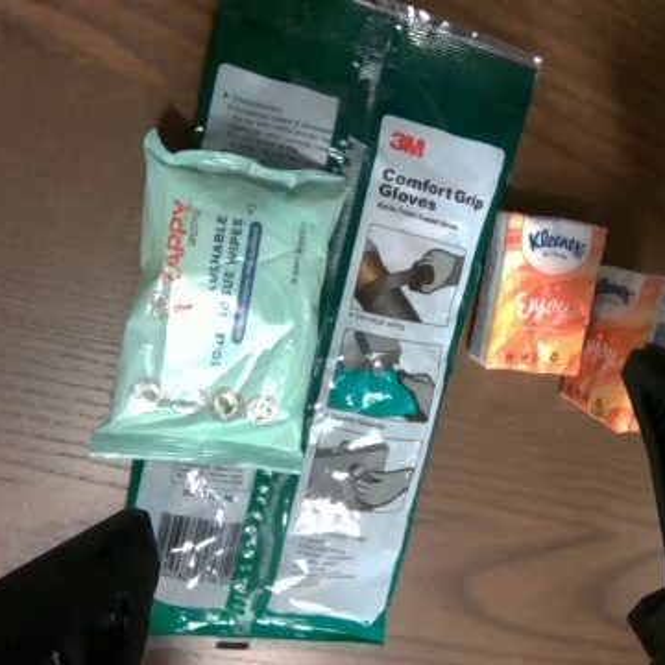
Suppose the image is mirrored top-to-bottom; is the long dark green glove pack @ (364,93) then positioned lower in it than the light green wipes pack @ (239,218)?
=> Yes
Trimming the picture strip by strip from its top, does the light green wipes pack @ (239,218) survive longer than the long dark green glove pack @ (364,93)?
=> Yes
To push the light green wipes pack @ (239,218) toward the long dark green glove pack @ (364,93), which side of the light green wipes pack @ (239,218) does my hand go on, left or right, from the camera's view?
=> Left
